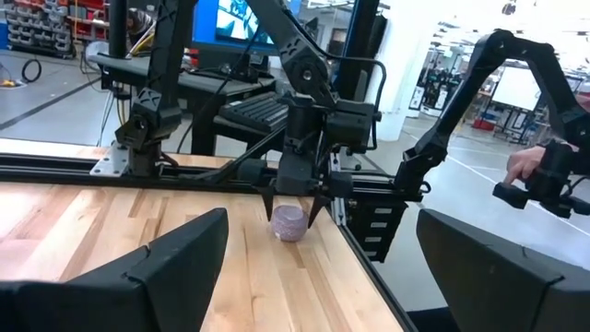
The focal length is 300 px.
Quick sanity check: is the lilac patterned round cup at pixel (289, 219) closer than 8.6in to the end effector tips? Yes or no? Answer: No.
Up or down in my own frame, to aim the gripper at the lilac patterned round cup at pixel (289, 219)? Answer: Down.
